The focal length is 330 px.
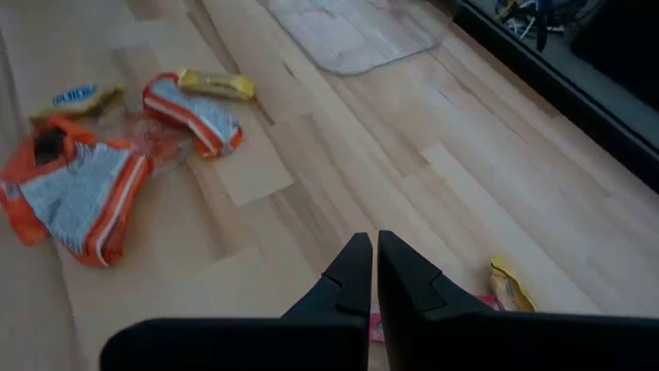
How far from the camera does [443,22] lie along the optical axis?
1.165 feet

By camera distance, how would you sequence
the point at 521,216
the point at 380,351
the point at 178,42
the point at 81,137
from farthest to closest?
the point at 178,42, the point at 521,216, the point at 81,137, the point at 380,351

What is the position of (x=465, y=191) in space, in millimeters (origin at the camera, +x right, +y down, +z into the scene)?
(96, 3, 238)

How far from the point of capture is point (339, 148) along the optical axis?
24.3 centimetres

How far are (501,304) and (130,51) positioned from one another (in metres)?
0.32

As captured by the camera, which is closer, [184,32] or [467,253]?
[467,253]

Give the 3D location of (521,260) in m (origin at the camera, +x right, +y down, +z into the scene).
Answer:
(0.123, 0.047, 0.215)

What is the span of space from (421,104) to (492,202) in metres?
0.10

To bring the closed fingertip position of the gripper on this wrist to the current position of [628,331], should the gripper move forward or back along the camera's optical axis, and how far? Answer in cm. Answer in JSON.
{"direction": "back", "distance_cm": 7.5}

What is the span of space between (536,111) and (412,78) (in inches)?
4.58

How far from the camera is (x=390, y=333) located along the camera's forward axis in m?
0.08

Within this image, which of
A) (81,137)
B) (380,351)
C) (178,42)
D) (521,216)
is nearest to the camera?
(380,351)

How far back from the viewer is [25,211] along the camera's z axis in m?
0.17

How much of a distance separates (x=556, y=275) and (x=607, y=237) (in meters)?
0.06

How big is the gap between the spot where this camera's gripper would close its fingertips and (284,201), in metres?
0.11

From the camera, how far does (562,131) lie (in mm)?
289

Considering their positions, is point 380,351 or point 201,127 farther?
point 201,127

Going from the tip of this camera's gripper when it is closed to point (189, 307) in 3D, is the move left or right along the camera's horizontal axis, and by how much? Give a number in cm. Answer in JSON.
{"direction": "left", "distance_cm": 8.4}

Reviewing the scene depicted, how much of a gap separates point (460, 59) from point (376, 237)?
0.712 feet

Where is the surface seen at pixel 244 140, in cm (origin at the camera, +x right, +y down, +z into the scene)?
(-6.1, -3.3, 23.4)

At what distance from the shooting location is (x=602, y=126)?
11.02 inches

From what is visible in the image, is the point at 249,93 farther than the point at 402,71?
No

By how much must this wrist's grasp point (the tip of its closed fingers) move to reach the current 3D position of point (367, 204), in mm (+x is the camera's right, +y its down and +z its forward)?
(13, -7, 111)

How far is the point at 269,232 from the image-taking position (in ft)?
0.66

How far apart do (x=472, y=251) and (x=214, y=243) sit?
0.520 ft

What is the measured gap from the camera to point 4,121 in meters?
0.21

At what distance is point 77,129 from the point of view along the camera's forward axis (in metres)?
0.20
